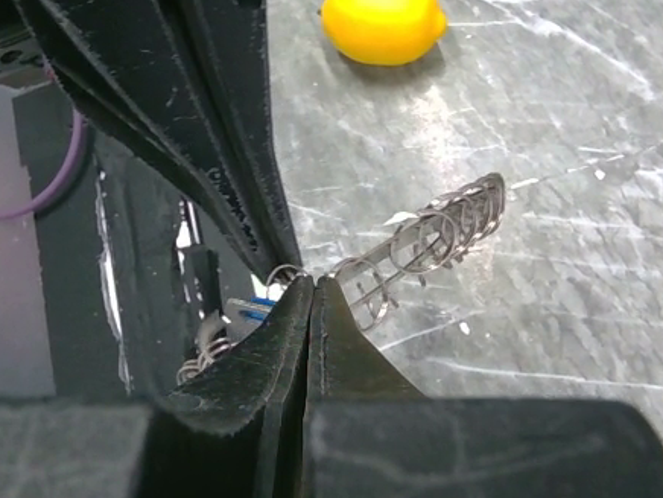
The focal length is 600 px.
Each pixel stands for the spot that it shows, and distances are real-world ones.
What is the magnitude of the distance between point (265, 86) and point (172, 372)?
0.328 metres

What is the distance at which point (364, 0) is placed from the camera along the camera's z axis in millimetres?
403

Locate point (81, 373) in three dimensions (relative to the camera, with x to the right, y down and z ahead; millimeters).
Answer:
(-178, 88, 429)

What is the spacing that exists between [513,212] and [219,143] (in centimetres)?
31.8

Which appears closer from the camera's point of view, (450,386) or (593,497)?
(593,497)

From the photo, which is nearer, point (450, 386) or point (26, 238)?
point (450, 386)

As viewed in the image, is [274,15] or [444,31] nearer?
[444,31]

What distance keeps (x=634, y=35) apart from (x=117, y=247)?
16.32 inches

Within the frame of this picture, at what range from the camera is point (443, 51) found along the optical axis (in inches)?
17.67

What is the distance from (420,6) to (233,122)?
312mm

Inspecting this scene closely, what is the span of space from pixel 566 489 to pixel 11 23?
0.541 feet

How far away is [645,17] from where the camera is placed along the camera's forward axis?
0.430 meters

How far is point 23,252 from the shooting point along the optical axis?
460 millimetres

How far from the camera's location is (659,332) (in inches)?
15.00

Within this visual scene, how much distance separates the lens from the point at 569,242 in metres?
0.402

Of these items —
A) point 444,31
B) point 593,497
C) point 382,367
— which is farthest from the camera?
point 444,31

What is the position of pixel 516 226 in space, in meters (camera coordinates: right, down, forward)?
(0.127, -0.016, 0.410)

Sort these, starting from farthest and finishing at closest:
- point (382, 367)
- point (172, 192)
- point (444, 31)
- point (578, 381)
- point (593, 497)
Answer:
point (172, 192) → point (444, 31) → point (578, 381) → point (382, 367) → point (593, 497)

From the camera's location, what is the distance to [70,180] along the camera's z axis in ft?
1.524

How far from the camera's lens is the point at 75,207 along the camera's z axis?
0.460 meters

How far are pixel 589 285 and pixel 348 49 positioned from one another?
23.3 centimetres

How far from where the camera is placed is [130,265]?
0.444 m

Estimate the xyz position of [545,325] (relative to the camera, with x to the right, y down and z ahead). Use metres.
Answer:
(0.140, 0.049, 0.393)
